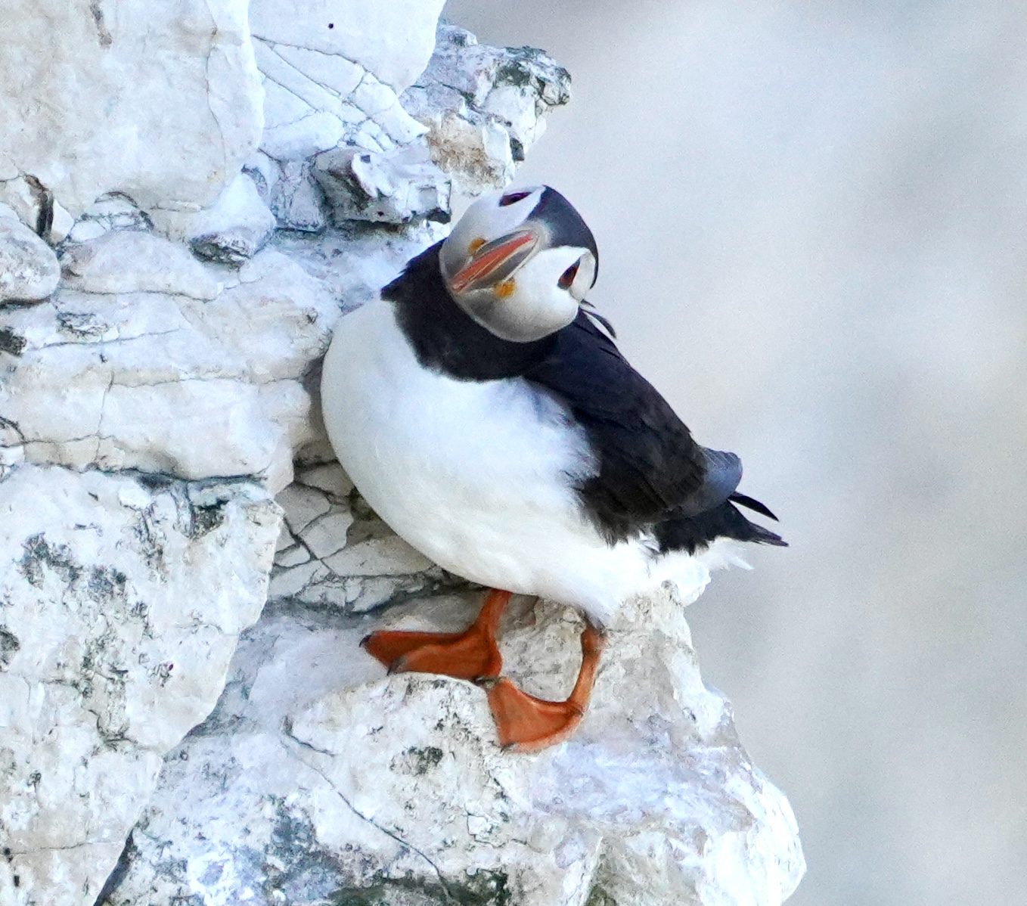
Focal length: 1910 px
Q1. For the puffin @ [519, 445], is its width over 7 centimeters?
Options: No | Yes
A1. Yes

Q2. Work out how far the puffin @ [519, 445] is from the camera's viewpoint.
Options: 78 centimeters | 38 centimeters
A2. 78 centimeters

